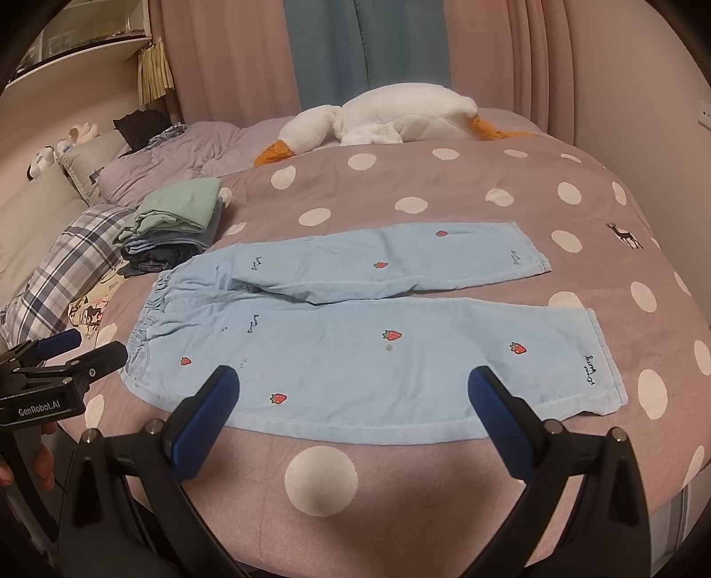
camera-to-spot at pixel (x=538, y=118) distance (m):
0.95
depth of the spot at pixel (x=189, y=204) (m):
0.46
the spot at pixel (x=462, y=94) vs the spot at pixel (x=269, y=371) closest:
spot at pixel (x=269, y=371)
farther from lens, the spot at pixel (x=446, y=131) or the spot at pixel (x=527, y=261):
spot at pixel (x=446, y=131)
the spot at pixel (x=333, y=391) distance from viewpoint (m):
0.26
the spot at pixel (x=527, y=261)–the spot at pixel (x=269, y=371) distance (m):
0.39
